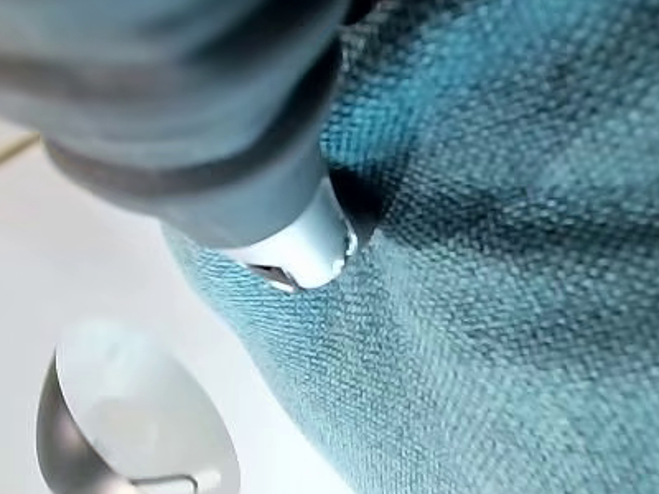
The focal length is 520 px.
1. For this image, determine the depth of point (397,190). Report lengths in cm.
10.7 cm, roughly.
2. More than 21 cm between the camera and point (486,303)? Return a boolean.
False
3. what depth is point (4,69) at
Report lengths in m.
I'd say 0.047 m.
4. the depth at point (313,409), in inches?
Estimated at 6.1 in.
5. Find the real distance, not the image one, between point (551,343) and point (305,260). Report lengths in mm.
51 mm or so.
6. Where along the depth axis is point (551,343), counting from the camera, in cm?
Approximately 10.2 cm.
